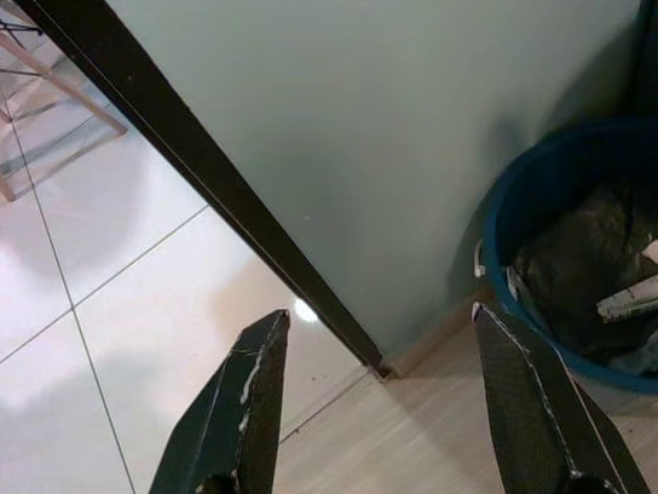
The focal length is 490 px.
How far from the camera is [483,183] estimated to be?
55.6cm

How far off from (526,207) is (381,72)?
12.48 inches

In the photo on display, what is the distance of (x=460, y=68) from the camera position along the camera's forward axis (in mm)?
410

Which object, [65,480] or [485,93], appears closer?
[485,93]

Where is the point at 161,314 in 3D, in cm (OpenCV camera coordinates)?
(-32.7, 13.1, 98.1)

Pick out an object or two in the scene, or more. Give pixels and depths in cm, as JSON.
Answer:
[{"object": "bin", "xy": [523, 199], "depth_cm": 58.0}]

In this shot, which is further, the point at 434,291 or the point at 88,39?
the point at 434,291

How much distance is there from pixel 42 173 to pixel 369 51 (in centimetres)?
125.7

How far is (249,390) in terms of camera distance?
81 millimetres

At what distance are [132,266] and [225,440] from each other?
1074 millimetres

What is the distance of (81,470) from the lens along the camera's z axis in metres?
0.866

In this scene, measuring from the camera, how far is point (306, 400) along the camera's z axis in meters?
0.804

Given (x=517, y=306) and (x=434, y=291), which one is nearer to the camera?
(x=517, y=306)

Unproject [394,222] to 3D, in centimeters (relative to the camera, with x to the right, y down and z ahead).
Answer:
(6.8, -2.5, 50.7)

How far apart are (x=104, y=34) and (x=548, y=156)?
0.474 metres

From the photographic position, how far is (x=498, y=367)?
0.319 feet

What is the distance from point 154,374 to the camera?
0.917 m

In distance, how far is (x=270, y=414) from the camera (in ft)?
0.295
